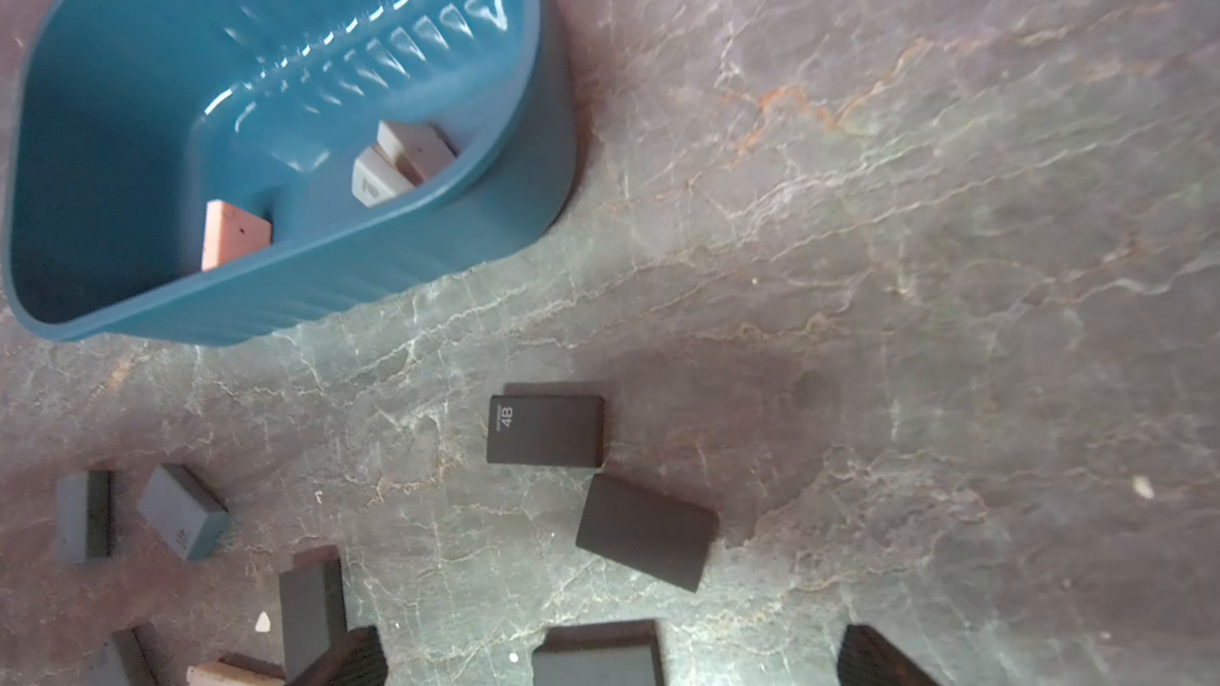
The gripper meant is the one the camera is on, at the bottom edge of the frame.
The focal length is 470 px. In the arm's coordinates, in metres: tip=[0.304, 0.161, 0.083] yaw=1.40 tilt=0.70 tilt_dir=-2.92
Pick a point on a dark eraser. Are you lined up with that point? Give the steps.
Dark eraser: at (541, 428)
Where the gripper would land if lowered vertically: (671, 590)
Error right in the picture ≈ -0.047 m
Error up in the picture ≈ 0.052 m
Picture right, in the arm's axes = (cos(yaw), sin(yaw)) = (cos(1.40), sin(1.40)) = (0.170, 0.985)
Picture up, in the arm's axes = (-sin(yaw), cos(yaw)) = (-0.985, 0.170)
Move = error right × picture right + error up × picture up = -0.047 × (0.170, 0.985) + 0.052 × (-0.985, 0.170) = (-0.059, -0.037) m
New position = tip + move = (0.304, 0.161) + (-0.059, -0.037) = (0.245, 0.124) m
Distance to move = √((-0.059)² + (-0.037)²) = 0.070 m
Lined up (within 0.02 m)? 0.070 ≥ 0.02, so no
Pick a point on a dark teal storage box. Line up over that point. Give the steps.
Dark teal storage box: at (199, 94)
Where the gripper would land if lowered vertically: (671, 590)
Error right in the picture ≈ -0.249 m
Error up in the picture ≈ 0.223 m
Picture right, in the arm's axes = (cos(yaw), sin(yaw)) = (cos(1.40), sin(1.40)) = (0.170, 0.985)
Picture up, in the arm's axes = (-sin(yaw), cos(yaw)) = (-0.985, 0.170)
Move = error right × picture right + error up × picture up = -0.249 × (0.170, 0.985) + 0.223 × (-0.985, 0.170) = (-0.262, -0.207) m
New position = tip + move = (0.304, 0.161) + (-0.262, -0.207) = (0.042, -0.046) m
Distance to move = √((-0.262)² + (-0.207)²) = 0.334 m
Already lined up (within 0.02 m)? 0.334 ≥ 0.02, so no
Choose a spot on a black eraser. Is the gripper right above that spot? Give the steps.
Black eraser: at (597, 680)
Where the gripper would land if lowered vertically: (671, 590)
Error right in the picture ≈ -0.025 m
Error up in the picture ≈ -0.029 m
Picture right, in the arm's axes = (cos(yaw), sin(yaw)) = (cos(1.40), sin(1.40)) = (0.170, 0.985)
Picture up, in the arm's axes = (-sin(yaw), cos(yaw)) = (-0.985, 0.170)
Move = error right × picture right + error up × picture up = -0.025 × (0.170, 0.985) + (-0.029) × (-0.985, 0.170) = (0.024, -0.030) m
New position = tip + move = (0.304, 0.161) + (0.024, -0.030) = (0.328, 0.131) m
Distance to move = √(0.024² + (-0.030)²) = 0.038 m
Lined up (within 0.02 m)? 0.038 ≥ 0.02, so no
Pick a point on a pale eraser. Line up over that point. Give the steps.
Pale eraser: at (237, 235)
Where the gripper would land if lowered vertically: (671, 590)
Error right in the picture ≈ -0.201 m
Error up in the picture ≈ 0.139 m
Picture right, in the arm's axes = (cos(yaw), sin(yaw)) = (cos(1.40), sin(1.40)) = (0.170, 0.985)
Picture up, in the arm's axes = (-sin(yaw), cos(yaw)) = (-0.985, 0.170)
Move = error right × picture right + error up × picture up = -0.201 × (0.170, 0.985) + 0.139 × (-0.985, 0.170) = (-0.171, -0.174) m
New position = tip + move = (0.304, 0.161) + (-0.171, -0.174) = (0.133, -0.013) m
Distance to move = √((-0.171)² + (-0.174)²) = 0.244 m
Already lined up (within 0.02 m)? 0.244 ≥ 0.02, so no
